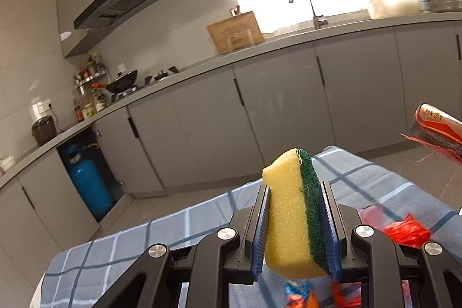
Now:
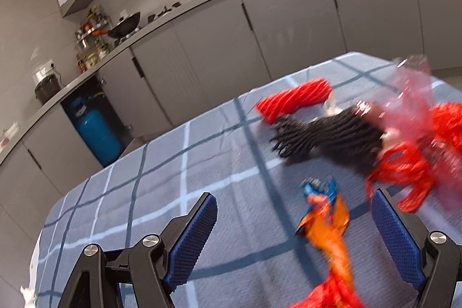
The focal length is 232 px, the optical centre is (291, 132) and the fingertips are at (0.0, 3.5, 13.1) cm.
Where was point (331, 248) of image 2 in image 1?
out of view
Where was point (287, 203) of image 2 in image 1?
[274, 294]
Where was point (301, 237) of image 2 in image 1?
out of view
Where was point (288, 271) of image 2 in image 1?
out of view
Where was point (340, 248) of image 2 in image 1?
out of view
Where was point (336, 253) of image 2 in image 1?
out of view
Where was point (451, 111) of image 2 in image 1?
[402, 230]
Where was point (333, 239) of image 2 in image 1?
out of view
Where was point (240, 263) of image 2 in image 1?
out of view
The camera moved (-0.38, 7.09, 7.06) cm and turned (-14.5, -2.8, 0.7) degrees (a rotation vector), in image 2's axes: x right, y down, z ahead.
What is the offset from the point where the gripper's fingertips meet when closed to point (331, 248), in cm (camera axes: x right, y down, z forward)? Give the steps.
Match in image 1: out of view, so can't triangulate
Depth by eye ≈ 14.4 cm
Right of the camera ≈ 2.7 cm
Down from the camera ≈ 8.0 cm
From the fingertips = (right, down, depth) − fingertips = (2.7, 8.0, 14.4) − (0.0, 3.5, 13.1) = (2.7, 4.5, 1.3) cm
Is that point where the fingertips would close? no
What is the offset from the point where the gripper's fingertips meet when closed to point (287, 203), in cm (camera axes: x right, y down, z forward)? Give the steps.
Match in image 1: (274, 294)
Lens distortion: too large to triangulate
Depth by eye ≈ 21.3 cm
Right of the camera ≈ -0.4 cm
Down from the camera ≈ 6.8 cm
From the fingertips = (right, down, depth) − fingertips = (-0.4, 6.8, 21.3) − (0.0, 3.5, 13.1) = (-0.4, 3.3, 8.2) cm
Is that point where the fingertips would close? no
